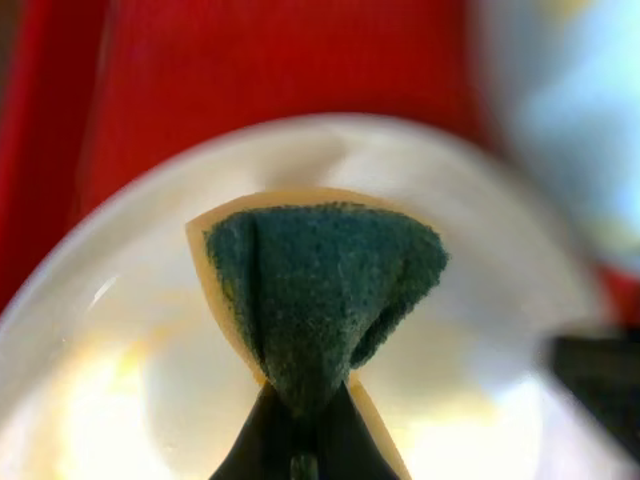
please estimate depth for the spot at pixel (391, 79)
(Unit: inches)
6.1 in
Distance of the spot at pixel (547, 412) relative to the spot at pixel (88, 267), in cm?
17.1 cm
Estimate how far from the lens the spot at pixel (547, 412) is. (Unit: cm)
16.8 cm
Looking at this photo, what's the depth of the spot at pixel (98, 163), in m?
0.122 m
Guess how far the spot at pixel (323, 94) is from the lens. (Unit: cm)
14.6 cm
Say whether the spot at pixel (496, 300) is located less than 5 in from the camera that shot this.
No
